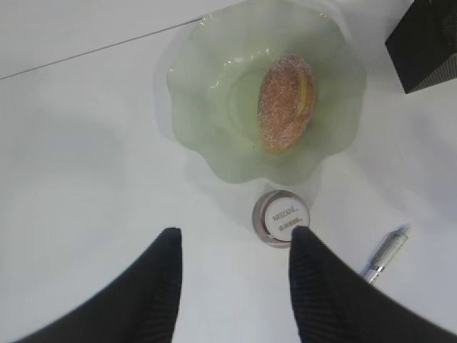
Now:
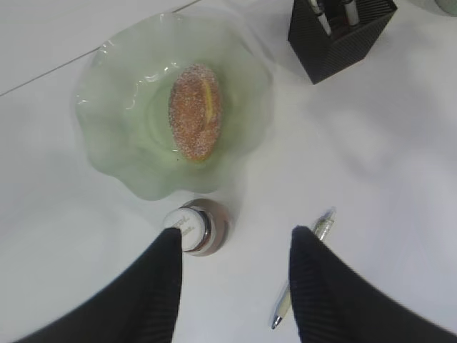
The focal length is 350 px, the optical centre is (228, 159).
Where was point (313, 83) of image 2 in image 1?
[406, 92]
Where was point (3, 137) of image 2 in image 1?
[83, 95]
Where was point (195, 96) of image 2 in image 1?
[291, 85]
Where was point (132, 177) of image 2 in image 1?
[212, 156]
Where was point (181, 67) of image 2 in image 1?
[271, 54]
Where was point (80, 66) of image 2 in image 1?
[168, 38]
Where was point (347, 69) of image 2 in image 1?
[443, 84]
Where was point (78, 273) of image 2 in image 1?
[139, 241]
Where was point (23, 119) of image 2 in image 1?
[106, 81]
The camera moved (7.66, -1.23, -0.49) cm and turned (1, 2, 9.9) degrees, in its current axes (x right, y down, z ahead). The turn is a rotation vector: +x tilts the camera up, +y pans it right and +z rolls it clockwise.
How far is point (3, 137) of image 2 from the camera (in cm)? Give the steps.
In image 1: (83, 95)
Lens distortion: small
Without the rotation = (83, 95) rotated by (-1, -2, -9.9) degrees = (60, 128)
Shift in x = 60 - 3 = 57 px
Pixels from centre = 60 - 228 = -168 px
Depth = (focal length × move right - pixels from centre × move ahead) / shift = (350 × 7.66 - (-168) × (-0.49)) / 57 = (2681 - 82.32) / 57 = 2598.68 / 57 = 45.6 cm
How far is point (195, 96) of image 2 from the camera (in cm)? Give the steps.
In image 1: (291, 85)
Lens distortion: small
Without the rotation = (291, 85) rotated by (-1, -2, -9.9) degrees = (265, 83)
Shift in x = 265 - 195 = 70 px
Pixels from centre = 265 - 228 = 37 px
Depth = (focal length × move right - pixels from centre × move ahead) / shift = (350 × 7.66 - 37 × (-0.49)) / 70 = (2681 - (-18.13)) / 70 = 2699.13 / 70 = 38.6 cm
